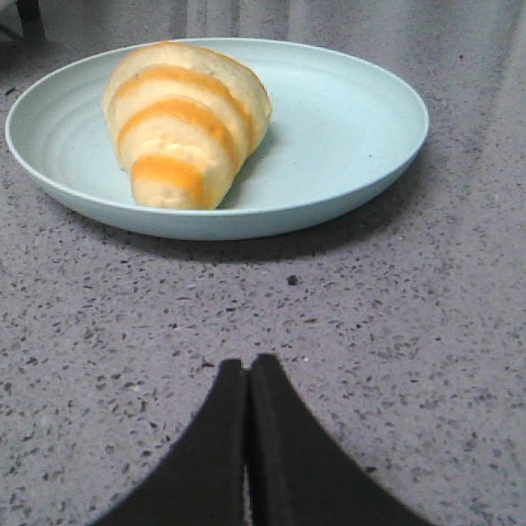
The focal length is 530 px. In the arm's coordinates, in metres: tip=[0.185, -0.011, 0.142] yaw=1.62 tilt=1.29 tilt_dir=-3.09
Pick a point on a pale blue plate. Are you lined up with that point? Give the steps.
Pale blue plate: pixel (349, 132)
Going straight down, the gripper lands at: (263, 488)
Offset right in the picture ≈ 0.055 m
Offset up in the picture ≈ 0.196 m
Picture right, in the arm's axes = (cos(yaw), sin(yaw)) = (cos(1.62), sin(1.62)) = (-0.049, 0.999)
Picture up, in the arm's axes = (-sin(yaw), cos(yaw)) = (-0.999, -0.049)
Move = offset right · picture right + offset up · picture up = 0.055 · (-0.049, 0.999) + 0.196 · (-0.999, -0.049) = (-0.198, 0.045) m
New position = tip + move = (0.185, -0.011) + (-0.198, 0.045) = (-0.013, 0.034) m
Distance to move = √((-0.198)² + 0.045²) = 0.203 m
Lined up (within 0.02 m)? 0.203 ≥ 0.02, so no
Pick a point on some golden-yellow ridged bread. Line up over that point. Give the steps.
Golden-yellow ridged bread: pixel (186, 122)
Going straight down, the gripper lands at: (263, 488)
Offset right in the picture ≈ -0.024 m
Offset up in the picture ≈ 0.134 m
Picture right, in the arm's axes = (cos(yaw), sin(yaw)) = (cos(1.62), sin(1.62)) = (-0.049, 0.999)
Picture up, in the arm's axes = (-sin(yaw), cos(yaw)) = (-0.999, -0.049)
Move = offset right · picture right + offset up · picture up = -0.024 · (-0.049, 0.999) + 0.134 · (-0.999, -0.049) = (-0.133, -0.031) m
New position = tip + move = (0.185, -0.011) + (-0.133, -0.031) = (0.052, -0.042) m
Distance to move = √((-0.133)² + (-0.031)²) = 0.137 m
Already lined up (within 0.02 m)? 0.137 ≥ 0.02, so no
